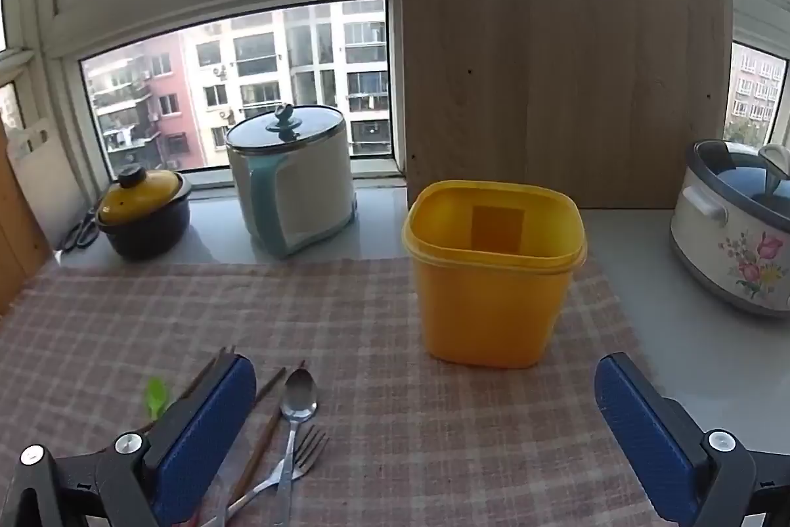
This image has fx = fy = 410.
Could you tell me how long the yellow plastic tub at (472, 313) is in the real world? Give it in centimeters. 17.1cm.
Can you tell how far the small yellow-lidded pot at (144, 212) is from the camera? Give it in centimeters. 47.1cm.
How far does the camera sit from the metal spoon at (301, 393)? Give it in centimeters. 33.7cm.
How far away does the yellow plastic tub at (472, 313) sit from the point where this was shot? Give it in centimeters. 32.2cm.
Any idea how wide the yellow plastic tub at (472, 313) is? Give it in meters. 0.121m.
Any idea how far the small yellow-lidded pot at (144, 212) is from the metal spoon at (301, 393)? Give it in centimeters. 36.2cm.
